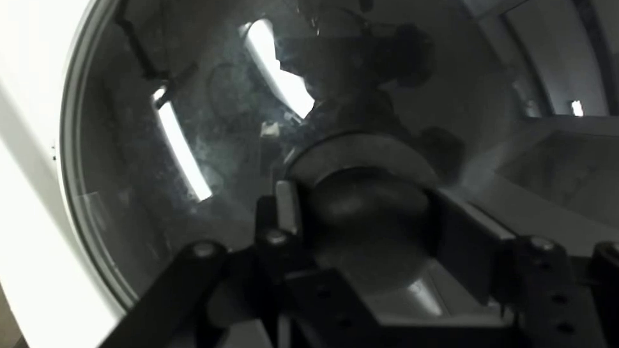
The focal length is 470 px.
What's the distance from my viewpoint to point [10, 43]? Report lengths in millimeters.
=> approx. 300 mm
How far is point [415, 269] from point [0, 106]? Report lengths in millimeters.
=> approx. 303 mm
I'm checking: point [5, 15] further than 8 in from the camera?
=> yes
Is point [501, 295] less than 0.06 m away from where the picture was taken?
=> no
